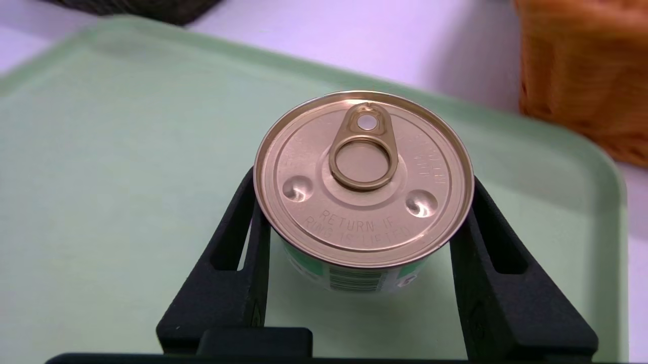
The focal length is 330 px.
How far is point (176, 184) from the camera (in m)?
0.181
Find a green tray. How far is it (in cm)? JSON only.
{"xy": [140, 110], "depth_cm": 22.0}
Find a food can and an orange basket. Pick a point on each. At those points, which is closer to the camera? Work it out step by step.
Food can: at (365, 180), depth: about 9.7 cm
Orange basket: at (583, 92), depth: about 14.6 cm
Comparison: 9.7 < 14.6
Closer to the camera: food can
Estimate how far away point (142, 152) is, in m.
0.197
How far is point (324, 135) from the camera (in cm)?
10.9
